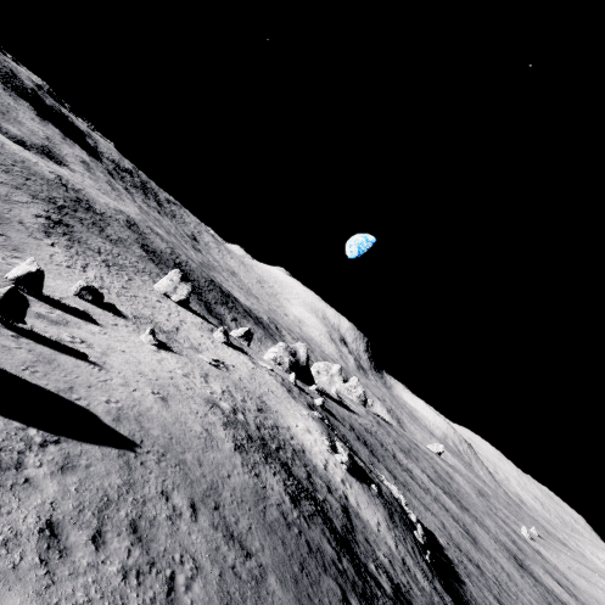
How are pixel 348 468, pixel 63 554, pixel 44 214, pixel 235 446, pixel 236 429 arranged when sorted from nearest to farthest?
1. pixel 63 554
2. pixel 235 446
3. pixel 236 429
4. pixel 348 468
5. pixel 44 214

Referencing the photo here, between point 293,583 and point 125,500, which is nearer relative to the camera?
point 125,500

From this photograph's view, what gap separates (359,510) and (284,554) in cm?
1639

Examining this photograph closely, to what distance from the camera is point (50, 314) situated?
23.6 metres

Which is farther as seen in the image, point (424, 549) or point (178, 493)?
point (424, 549)

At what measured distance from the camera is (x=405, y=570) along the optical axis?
25.7 m

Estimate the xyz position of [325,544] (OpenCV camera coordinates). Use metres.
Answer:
(0.95, 10.50, 18.02)

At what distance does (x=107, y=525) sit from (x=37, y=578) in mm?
2322

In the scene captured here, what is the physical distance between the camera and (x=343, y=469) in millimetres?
33375

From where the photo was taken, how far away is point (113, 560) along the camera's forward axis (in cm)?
852

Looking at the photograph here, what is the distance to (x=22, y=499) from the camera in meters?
8.26

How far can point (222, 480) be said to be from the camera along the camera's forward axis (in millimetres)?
15660

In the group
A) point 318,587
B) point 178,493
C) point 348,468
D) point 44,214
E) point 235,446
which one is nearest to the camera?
point 178,493

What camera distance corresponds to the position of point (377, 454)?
216 ft

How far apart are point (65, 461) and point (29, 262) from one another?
70.2 ft

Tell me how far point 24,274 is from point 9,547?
23.0m

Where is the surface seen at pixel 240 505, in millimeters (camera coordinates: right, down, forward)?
(-2313, 7372, 14841)

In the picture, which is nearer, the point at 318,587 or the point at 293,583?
the point at 293,583

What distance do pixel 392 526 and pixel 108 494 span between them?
2729cm

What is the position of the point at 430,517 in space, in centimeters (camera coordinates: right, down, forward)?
(1673, 2826, 5475)

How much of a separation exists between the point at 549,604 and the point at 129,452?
79.1 m

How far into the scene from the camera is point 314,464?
3022 cm

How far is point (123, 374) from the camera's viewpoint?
19222 millimetres
